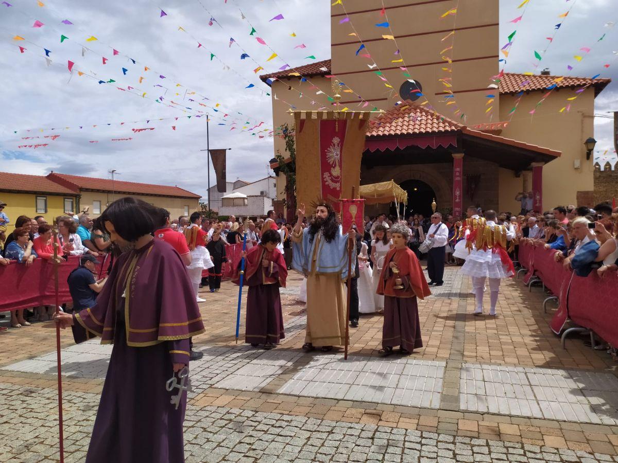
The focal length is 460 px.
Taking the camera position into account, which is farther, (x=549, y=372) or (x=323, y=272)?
(x=323, y=272)

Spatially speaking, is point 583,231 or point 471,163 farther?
point 471,163

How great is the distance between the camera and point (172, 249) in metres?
2.85

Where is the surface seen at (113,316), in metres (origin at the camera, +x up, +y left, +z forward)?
(-0.53, 1.22, 2.83)

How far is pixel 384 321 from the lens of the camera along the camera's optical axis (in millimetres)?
5664

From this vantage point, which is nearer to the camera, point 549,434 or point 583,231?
point 549,434

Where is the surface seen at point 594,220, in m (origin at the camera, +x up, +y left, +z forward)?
(0.16, -4.40, 7.02)

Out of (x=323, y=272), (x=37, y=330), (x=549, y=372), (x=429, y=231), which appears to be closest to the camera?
(x=549, y=372)

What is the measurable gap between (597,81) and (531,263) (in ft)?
37.1

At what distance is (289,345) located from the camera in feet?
20.7

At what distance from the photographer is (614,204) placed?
7.96m

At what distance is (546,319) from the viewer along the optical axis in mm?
7625

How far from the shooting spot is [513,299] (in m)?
9.55

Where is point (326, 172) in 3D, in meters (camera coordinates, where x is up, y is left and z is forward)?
(0.88, -0.25, 6.71)

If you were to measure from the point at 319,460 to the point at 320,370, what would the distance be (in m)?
1.99

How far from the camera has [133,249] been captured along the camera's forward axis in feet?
9.24

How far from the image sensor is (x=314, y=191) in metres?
6.65

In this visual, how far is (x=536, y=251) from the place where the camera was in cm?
1043

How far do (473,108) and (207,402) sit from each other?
57.4 feet

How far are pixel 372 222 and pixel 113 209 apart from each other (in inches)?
593

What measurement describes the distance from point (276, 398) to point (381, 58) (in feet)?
58.6

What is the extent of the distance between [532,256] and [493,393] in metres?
7.81

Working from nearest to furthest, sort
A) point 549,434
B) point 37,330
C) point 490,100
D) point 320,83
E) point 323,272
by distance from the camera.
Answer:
1. point 549,434
2. point 323,272
3. point 37,330
4. point 490,100
5. point 320,83
